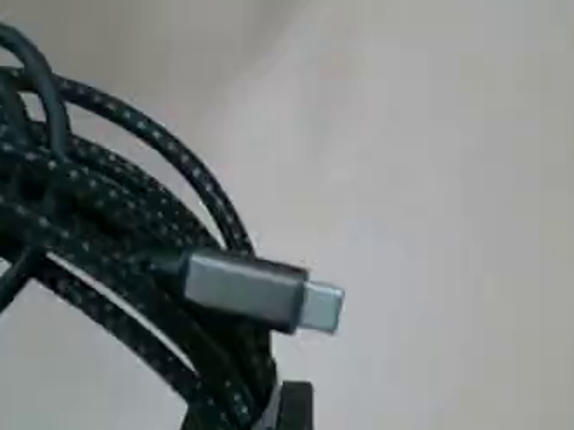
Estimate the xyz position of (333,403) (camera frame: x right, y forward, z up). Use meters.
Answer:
(0.028, 0.410, -0.114)

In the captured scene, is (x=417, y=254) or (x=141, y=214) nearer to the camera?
(x=141, y=214)

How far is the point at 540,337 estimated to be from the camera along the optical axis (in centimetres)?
38.7

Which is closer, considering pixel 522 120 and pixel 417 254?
pixel 522 120

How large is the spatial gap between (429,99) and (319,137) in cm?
5.9

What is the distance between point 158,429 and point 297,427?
0.964 ft

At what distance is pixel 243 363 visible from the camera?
0.140m

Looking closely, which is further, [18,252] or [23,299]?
[23,299]

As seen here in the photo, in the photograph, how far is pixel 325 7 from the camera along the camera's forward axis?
12.80 inches

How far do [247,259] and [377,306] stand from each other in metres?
0.268

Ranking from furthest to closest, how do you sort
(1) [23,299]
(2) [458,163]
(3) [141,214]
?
(1) [23,299] → (2) [458,163] → (3) [141,214]

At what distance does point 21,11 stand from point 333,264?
20.9 cm

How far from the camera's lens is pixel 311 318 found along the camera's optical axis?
0.129 meters

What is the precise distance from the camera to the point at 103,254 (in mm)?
129

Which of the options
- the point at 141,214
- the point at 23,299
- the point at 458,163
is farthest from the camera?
the point at 23,299

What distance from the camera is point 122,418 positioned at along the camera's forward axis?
396 mm

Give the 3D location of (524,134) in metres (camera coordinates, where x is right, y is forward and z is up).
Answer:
(0.122, 0.343, 0.042)

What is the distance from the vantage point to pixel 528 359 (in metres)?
0.393

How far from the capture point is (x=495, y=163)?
35.0 cm

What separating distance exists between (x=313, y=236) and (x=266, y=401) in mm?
233

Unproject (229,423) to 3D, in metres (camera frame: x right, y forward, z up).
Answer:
(-0.011, 0.136, -0.042)

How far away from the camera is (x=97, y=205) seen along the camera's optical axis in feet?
0.428

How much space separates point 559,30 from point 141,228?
26.5 centimetres
